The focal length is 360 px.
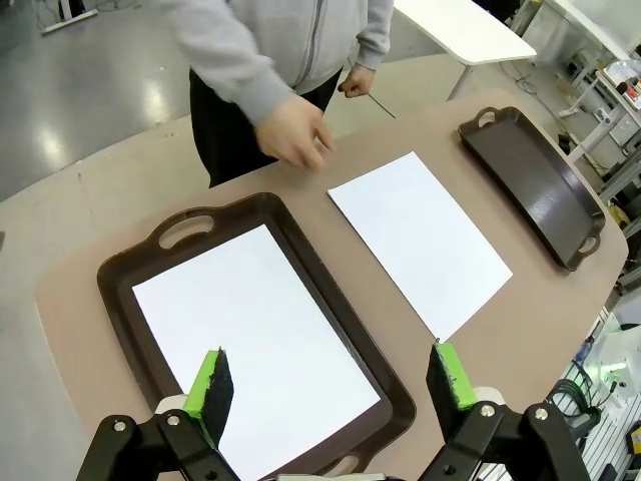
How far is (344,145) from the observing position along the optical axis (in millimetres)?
638

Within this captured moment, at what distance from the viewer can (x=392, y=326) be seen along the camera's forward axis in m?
0.503

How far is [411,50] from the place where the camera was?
2510 millimetres

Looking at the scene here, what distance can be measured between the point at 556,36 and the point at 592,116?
0.951m

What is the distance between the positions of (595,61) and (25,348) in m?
5.585

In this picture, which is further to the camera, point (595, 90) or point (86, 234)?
point (595, 90)

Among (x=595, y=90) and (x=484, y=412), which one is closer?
(x=484, y=412)

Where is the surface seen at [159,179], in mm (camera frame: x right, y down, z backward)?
(-731, -289, -1520)

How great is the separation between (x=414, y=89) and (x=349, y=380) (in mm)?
2264

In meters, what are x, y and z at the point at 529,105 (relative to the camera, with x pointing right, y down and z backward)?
(1.813, -1.194, -2.618)

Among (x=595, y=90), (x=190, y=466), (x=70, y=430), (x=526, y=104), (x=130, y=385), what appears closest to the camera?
(x=190, y=466)

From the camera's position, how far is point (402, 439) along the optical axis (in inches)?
16.95

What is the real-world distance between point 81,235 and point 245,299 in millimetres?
1253

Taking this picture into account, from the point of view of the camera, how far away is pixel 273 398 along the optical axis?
42.1 centimetres

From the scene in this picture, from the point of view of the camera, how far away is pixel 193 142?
1.652 metres

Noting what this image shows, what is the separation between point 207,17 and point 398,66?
2.277 metres

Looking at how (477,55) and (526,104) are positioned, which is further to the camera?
(526,104)

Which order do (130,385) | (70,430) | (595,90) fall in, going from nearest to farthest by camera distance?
(130,385)
(70,430)
(595,90)

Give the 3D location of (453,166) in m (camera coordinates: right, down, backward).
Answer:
(0.265, -0.152, -0.678)

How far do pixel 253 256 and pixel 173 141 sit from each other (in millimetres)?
1394

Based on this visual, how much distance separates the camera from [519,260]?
612mm

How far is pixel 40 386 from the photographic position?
1.004m

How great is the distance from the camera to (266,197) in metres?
0.526
